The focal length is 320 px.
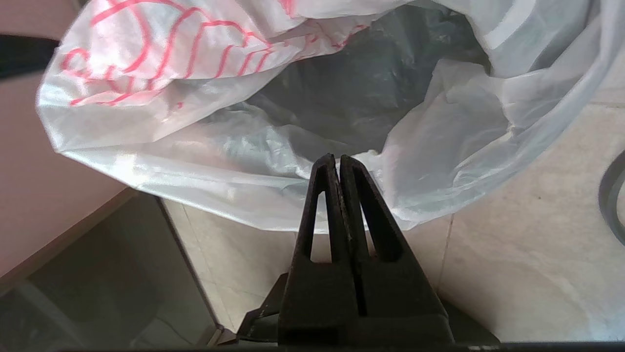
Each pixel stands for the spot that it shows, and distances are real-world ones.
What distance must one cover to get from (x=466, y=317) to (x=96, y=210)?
2.445 feet

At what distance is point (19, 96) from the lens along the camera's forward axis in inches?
17.69

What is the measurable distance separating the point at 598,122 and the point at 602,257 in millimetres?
229

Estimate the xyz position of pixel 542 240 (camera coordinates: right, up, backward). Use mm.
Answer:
(355, -99, -485)

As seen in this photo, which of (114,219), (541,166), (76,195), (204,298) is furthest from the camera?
(204,298)

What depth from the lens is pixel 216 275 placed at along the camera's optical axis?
924mm

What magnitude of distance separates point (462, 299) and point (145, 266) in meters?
0.759

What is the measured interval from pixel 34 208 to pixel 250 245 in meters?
0.411

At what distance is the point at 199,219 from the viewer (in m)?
0.786

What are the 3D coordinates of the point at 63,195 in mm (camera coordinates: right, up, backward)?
(-422, -32, -519)

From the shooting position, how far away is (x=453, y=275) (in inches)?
23.09

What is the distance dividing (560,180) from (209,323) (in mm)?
1081

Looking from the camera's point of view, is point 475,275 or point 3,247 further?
point 475,275

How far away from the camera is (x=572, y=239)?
46.6cm

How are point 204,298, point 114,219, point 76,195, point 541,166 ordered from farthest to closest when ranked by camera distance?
point 204,298 > point 114,219 > point 76,195 > point 541,166

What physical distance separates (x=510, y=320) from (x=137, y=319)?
0.876 m

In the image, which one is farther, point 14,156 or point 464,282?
point 464,282

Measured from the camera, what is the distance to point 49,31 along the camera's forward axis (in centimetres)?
47.2

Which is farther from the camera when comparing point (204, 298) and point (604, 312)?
point (204, 298)

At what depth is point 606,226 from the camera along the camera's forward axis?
0.438 meters

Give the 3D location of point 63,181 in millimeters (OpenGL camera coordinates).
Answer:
(-420, -8, -516)

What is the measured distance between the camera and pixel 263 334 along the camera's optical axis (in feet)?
1.584

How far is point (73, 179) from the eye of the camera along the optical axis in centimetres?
53.2
